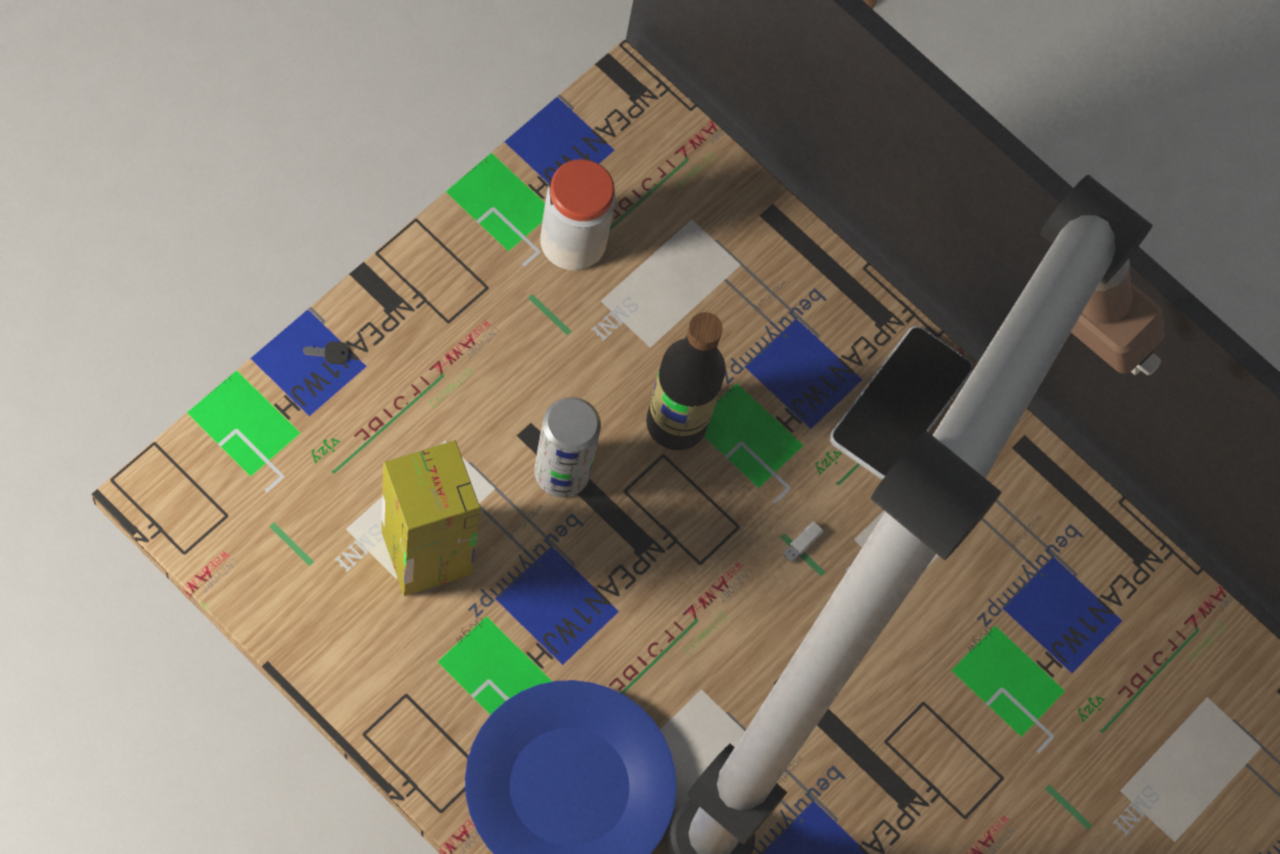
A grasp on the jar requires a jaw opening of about 0.2 ft.
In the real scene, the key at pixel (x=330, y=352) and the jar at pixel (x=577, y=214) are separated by 0.9 ft, point to point.
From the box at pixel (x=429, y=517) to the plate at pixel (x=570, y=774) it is 1.0 ft.
